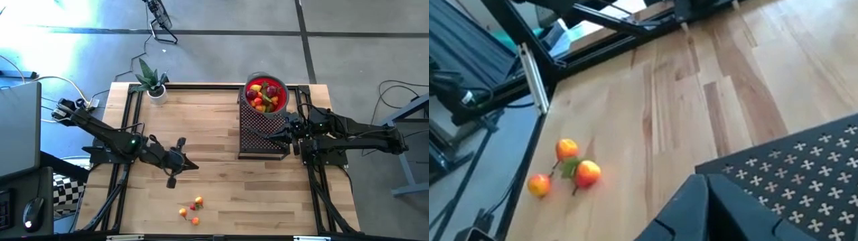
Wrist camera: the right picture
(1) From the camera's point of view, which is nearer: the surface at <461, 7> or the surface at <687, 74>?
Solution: surface at <687, 74>
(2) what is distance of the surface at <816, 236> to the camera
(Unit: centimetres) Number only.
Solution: 17.6
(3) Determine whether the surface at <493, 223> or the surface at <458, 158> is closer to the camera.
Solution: surface at <493, 223>
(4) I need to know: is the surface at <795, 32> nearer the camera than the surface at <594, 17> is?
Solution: Yes.
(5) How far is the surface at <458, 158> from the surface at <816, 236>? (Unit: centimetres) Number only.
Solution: 298.7
